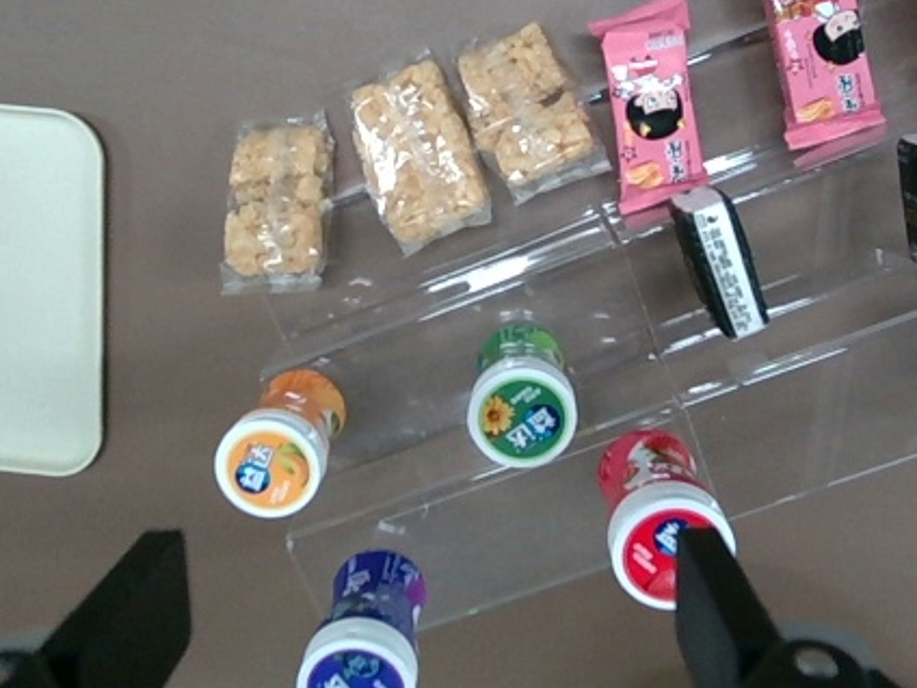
Robot, how far are your fingertips from the green gum seen at x=520, y=394 (millimetres)? Use a full sentence. Answer: The straight-line distance between the gripper tips and the green gum seen at x=520, y=394 is 270 mm.
